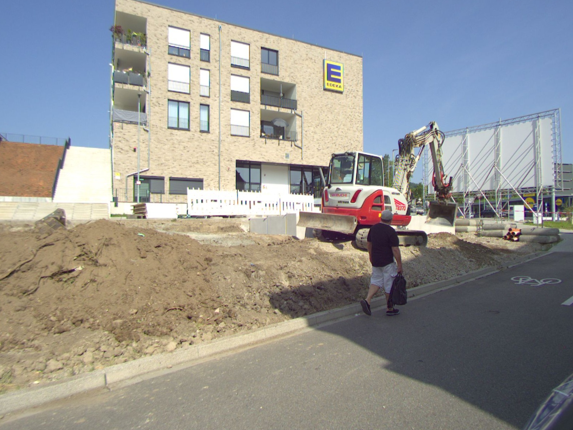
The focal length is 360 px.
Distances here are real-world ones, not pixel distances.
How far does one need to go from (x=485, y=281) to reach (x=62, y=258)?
878cm

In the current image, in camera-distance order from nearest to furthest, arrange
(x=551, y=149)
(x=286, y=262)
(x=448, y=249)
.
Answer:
(x=286, y=262)
(x=448, y=249)
(x=551, y=149)

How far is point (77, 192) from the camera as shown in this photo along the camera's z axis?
89.6 feet

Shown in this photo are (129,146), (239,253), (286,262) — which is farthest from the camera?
(129,146)

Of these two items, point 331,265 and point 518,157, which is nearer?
point 331,265

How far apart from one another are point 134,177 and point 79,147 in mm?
13298

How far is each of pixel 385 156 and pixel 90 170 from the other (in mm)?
28018

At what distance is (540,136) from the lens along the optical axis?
17.0 meters

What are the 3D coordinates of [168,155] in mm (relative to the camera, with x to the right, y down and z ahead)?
(-9987, -4844, 30120)

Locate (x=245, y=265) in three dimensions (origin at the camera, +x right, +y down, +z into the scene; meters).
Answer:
(-0.75, 0.86, 6.47)

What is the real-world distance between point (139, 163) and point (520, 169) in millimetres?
25902

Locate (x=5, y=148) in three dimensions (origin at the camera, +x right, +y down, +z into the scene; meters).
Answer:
(-25.71, -5.83, 32.03)

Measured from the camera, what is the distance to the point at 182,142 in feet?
101

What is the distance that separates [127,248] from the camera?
574 cm

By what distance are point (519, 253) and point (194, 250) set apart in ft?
45.1

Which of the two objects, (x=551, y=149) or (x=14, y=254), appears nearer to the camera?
(x=14, y=254)

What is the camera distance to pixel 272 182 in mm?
36806

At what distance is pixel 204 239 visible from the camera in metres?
8.69

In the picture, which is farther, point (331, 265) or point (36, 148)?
point (36, 148)

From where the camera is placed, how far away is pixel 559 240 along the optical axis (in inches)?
649

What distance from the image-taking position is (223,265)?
624cm

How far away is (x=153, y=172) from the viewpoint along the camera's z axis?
29.5m

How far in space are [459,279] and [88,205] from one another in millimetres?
22599
